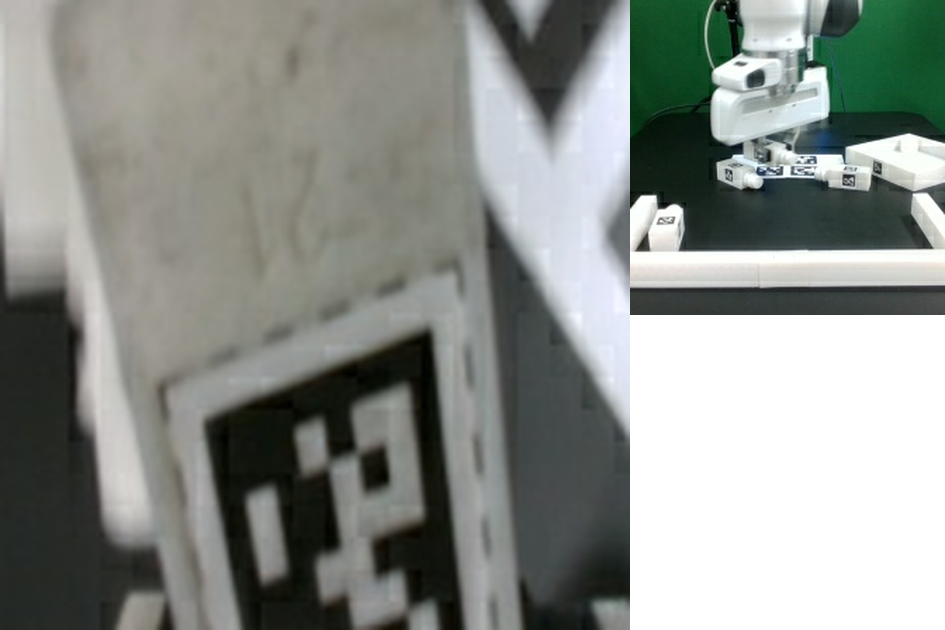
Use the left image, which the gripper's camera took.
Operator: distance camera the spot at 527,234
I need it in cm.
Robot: 12.4
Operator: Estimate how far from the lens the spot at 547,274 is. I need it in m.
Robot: 0.126
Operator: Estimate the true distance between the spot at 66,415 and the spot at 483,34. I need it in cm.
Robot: 9.2
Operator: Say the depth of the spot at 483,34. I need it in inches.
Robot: 4.6
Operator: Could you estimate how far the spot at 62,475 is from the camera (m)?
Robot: 0.131
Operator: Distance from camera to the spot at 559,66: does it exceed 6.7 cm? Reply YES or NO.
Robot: YES
